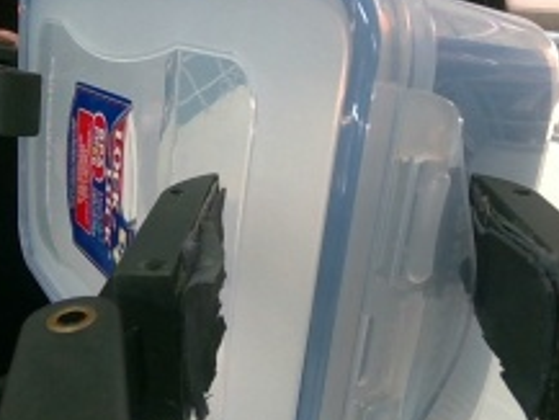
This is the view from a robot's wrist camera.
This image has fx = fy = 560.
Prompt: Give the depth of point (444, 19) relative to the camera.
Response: Roughly 9.2 cm.

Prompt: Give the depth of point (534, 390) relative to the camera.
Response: Roughly 8.0 cm.

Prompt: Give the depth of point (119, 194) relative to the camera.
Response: Roughly 18.9 cm.

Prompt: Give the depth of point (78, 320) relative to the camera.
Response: Roughly 6.7 cm.

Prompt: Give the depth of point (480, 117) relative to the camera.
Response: Roughly 10.6 cm.

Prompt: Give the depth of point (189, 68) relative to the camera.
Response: Roughly 14.1 cm.

